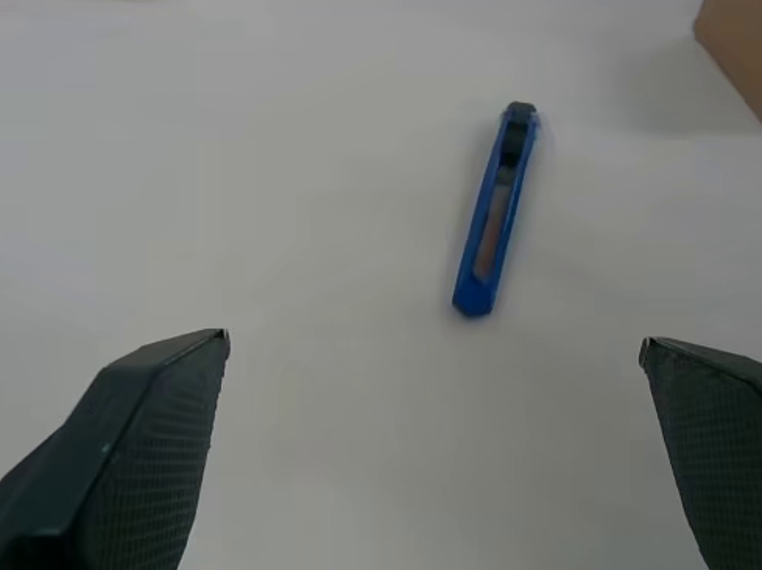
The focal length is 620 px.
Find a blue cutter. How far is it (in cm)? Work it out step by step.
Position in the image: (497, 201)
Edges: (477, 205), (514, 215)
Size in the image = sqrt((514 - 477)**2 + (215 - 205)**2) = 38 px
Physical size ~ 1.4 cm
Distance = focal length * physical size / size in the image = 620 * 1.4 / 38 = 22.8 cm
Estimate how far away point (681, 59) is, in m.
0.317
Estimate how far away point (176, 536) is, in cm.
7.8
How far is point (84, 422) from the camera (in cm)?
6.5
